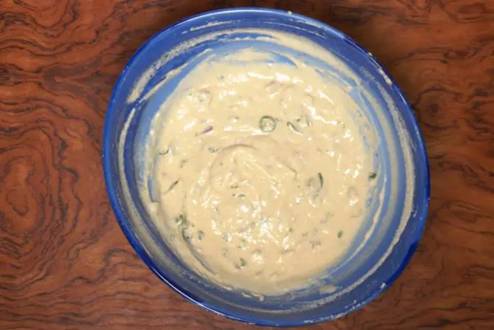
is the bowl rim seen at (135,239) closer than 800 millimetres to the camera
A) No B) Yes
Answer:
B)
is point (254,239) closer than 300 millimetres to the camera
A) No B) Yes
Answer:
A)
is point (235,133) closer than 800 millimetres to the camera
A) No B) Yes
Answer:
B)
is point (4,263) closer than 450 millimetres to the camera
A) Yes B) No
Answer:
B)
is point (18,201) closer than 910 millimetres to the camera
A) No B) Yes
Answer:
B)
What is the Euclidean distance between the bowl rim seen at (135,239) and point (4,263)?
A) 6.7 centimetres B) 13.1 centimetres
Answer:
B)
